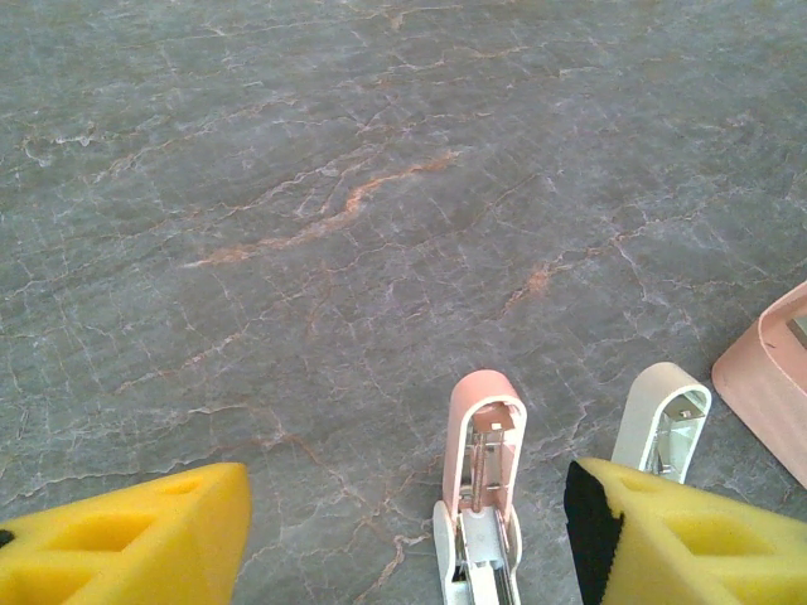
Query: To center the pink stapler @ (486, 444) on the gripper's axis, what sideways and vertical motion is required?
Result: Right by 2.7cm, down by 4.0cm
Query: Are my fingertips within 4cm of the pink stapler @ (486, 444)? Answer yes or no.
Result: No
